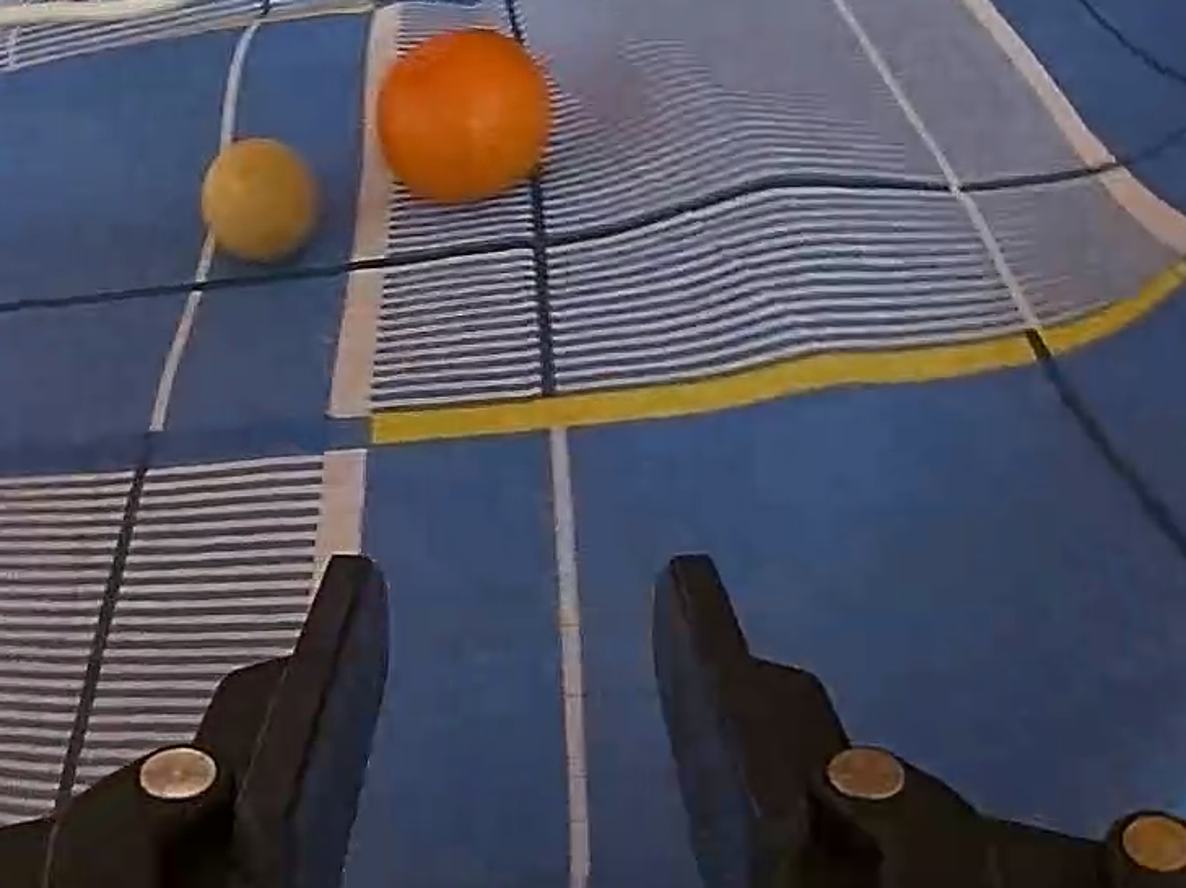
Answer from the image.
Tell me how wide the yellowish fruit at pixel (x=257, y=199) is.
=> approx. 0.027 meters
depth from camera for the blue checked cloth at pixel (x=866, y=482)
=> approx. 0.158 meters
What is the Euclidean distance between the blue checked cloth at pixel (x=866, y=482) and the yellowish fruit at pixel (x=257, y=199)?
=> approx. 0.137 meters
